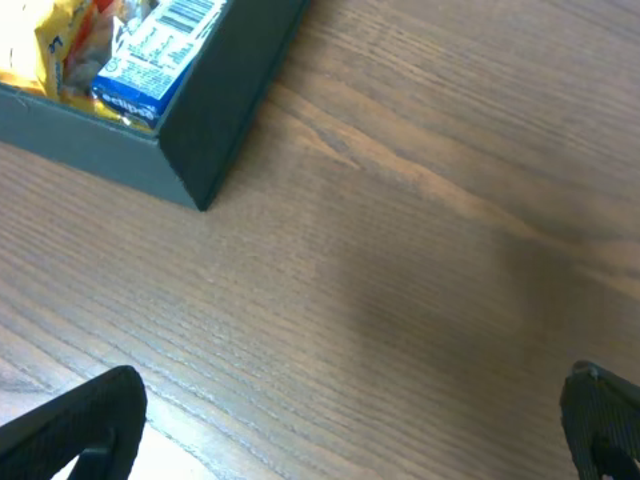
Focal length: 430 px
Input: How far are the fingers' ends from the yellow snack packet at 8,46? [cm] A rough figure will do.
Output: 21 cm
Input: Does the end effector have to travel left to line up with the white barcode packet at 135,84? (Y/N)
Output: Y
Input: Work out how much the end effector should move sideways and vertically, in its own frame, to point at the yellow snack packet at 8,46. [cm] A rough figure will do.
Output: 15 cm to the left; 7 cm up
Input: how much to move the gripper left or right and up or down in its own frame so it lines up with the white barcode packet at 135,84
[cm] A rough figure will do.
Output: 10 cm to the left; 5 cm up
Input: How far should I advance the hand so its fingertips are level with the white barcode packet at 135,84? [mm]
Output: 128 mm
